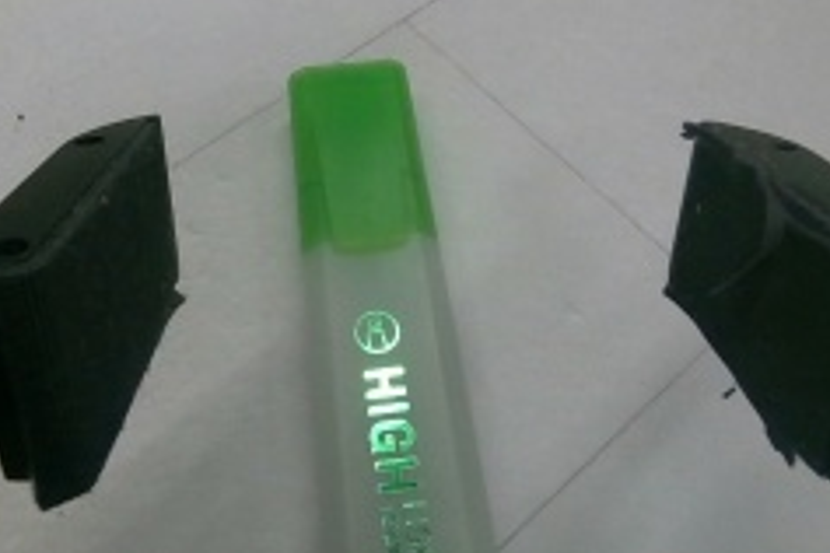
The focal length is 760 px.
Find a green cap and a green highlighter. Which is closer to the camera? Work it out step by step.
Green cap: pixel (355, 145), depth ≈ 14.2 cm
Green highlighter: pixel (415, 537), depth ≈ 11.0 cm
Comparison: 11.0 < 14.2
Closer to the camera: green highlighter
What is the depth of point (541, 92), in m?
0.165
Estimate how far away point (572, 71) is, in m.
0.167
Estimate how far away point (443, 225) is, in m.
0.149
